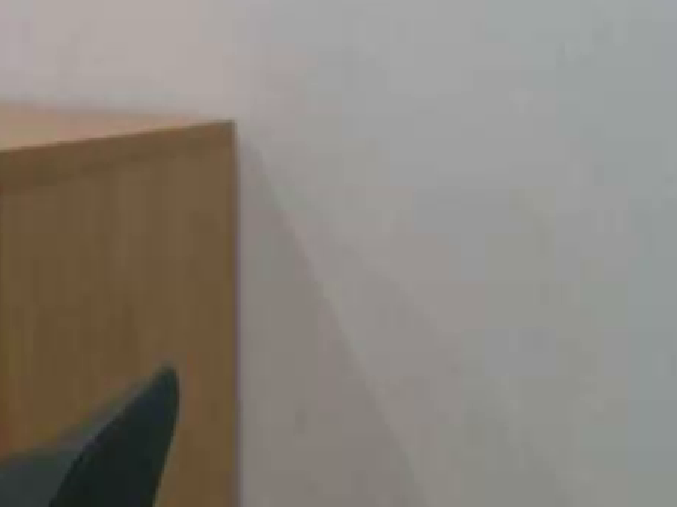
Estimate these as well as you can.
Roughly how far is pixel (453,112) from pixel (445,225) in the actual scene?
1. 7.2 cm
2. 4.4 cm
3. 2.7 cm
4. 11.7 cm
1
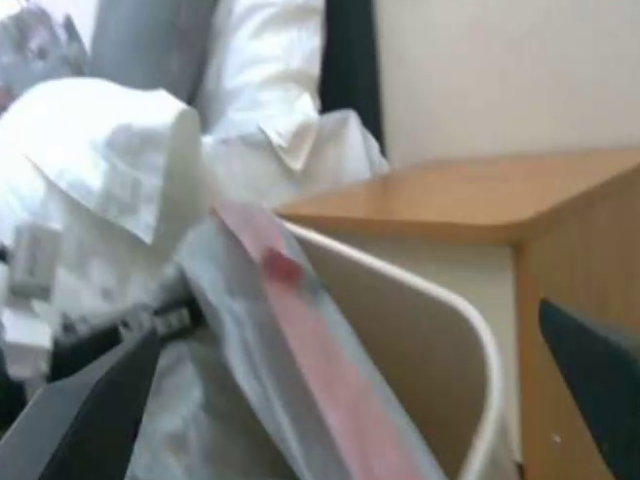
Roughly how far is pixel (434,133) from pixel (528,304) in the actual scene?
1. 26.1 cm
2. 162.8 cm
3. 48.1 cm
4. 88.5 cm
3
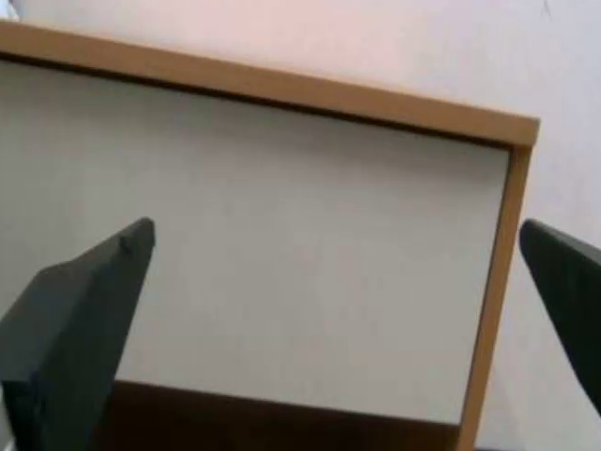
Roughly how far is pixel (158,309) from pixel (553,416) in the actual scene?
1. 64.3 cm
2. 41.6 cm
1
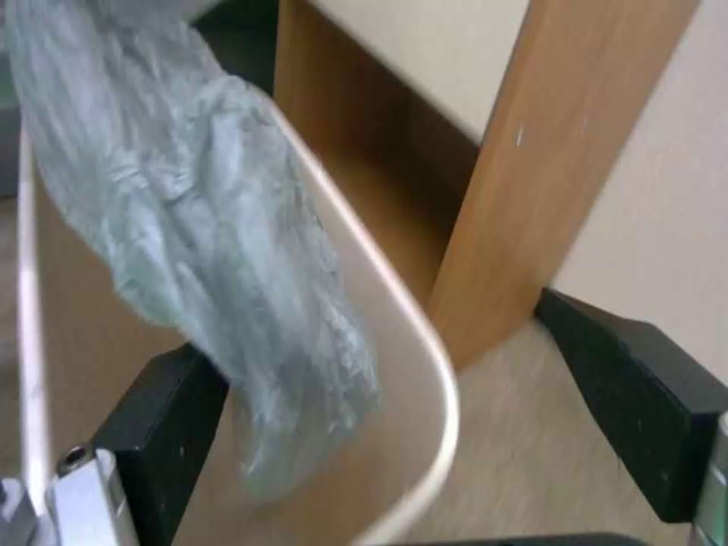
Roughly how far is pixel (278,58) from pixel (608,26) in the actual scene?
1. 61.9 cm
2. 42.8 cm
2
